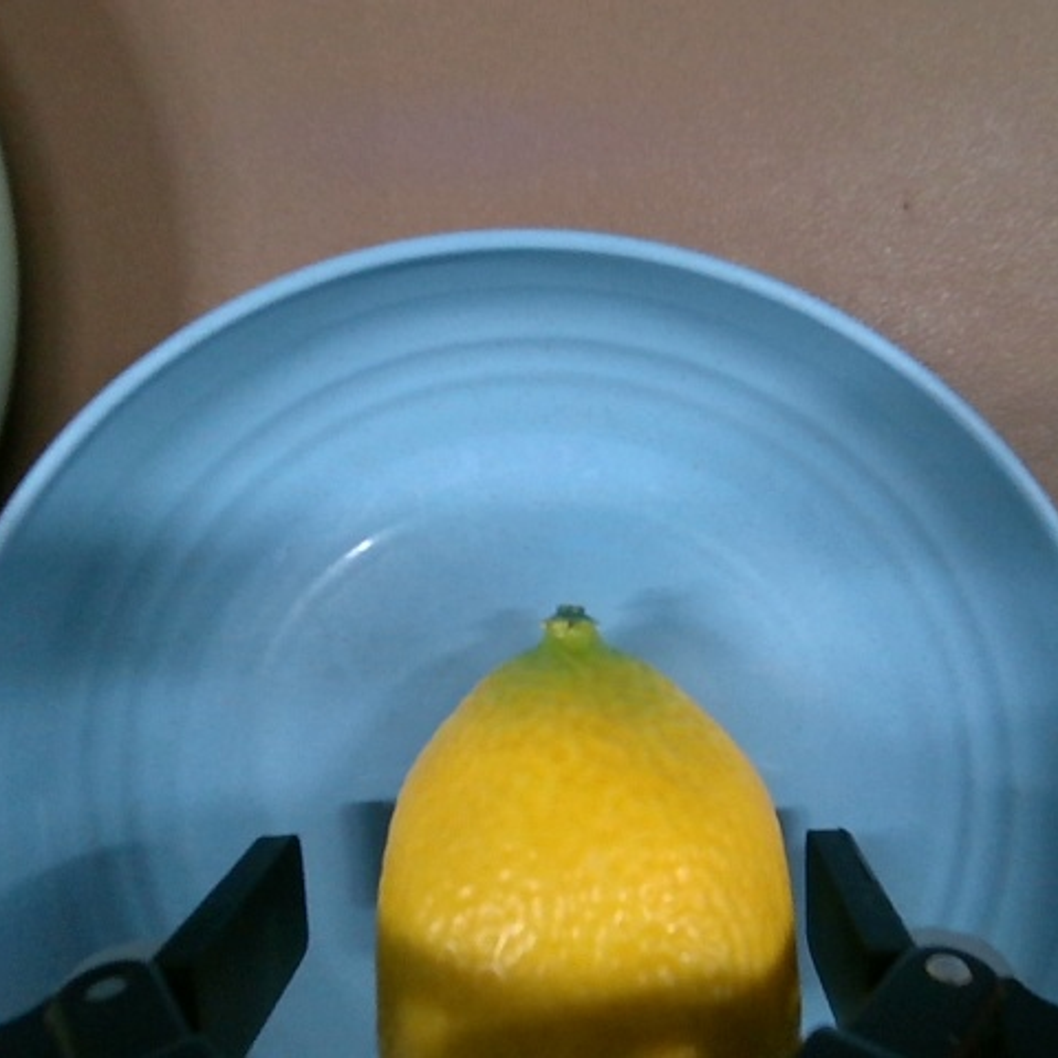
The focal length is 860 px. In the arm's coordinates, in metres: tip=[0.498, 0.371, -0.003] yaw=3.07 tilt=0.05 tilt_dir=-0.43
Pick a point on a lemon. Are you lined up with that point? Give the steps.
Lemon: at (587, 880)
Going straight down, the gripper lands at: (557, 843)
Offset right in the picture ≈ 0.010 m
Offset up in the picture ≈ 0.026 m (as if seen from straight overhead; perspective puts the point's pixel below the landing spot)
Picture right, in the arm's axes = (cos(yaw), sin(yaw)) = (cos(3.07), sin(3.07)) = (-0.997, 0.072)
Picture up, in the arm's axes = (-sin(yaw), cos(yaw)) = (-0.072, -0.997)
Move = offset right × picture right + offset up × picture up = 0.010 × (-0.997, 0.072) + 0.026 × (-0.072, -0.997) = (-0.012, -0.025) m
Goal = tip + move = (0.498, 0.371) + (-0.012, -0.025) = (0.486, 0.346) m
Distance to move = √((-0.012)² + (-0.025)²) = 0.028 m
Lined up (within 0.02 m)? 0.028 ≥ 0.02, so no
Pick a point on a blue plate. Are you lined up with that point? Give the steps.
Blue plate: at (336, 497)
Going straight down, the gripper lands at: (557, 843)
Offset right in the picture ≈ -0.036 m
Offset up in the picture ≈ 0.068 m
Picture right, in the arm's axes = (cos(yaw), sin(yaw)) = (cos(3.07), sin(3.07)) = (-0.997, 0.072)
Picture up, in the arm's axes = (-sin(yaw), cos(yaw)) = (-0.072, -0.997)
Move = offset right × picture right + offset up × picture up = -0.036 × (-0.997, 0.072) + 0.068 × (-0.072, -0.997) = (0.031, -0.070) m
Goal = tip + move = (0.498, 0.371) + (0.031, -0.070) = (0.529, 0.301) m
Distance to move = √(0.031² + (-0.070)²) = 0.077 m
Lined up (within 0.02 m)? 0.077 ≥ 0.02, so no
